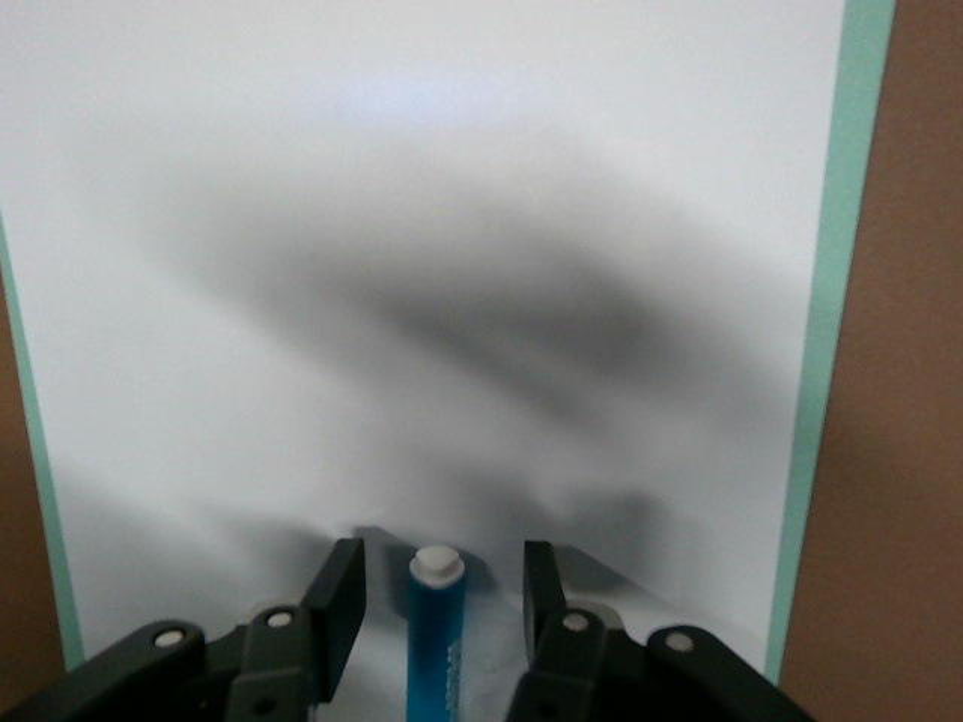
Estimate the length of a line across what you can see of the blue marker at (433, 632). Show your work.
Physical span ~ 1.5 cm
Edges: (407, 632), (461, 633)
Span in pixels = sqrt((461 - 407)**2 + (633 - 632)**2) = 54 px
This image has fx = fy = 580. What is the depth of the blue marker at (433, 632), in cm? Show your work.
Distance from the camera = focal length * physical span / span in pixels = 580 * 1.5 / 54 = 16.1 cm
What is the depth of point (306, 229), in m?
0.149
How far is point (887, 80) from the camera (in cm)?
13.0
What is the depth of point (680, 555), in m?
0.160
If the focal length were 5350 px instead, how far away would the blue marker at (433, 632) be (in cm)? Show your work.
Distance from the camera = focal length * physical span / span in pixels = 5350 * 1.5 / 54 = 148.6 cm
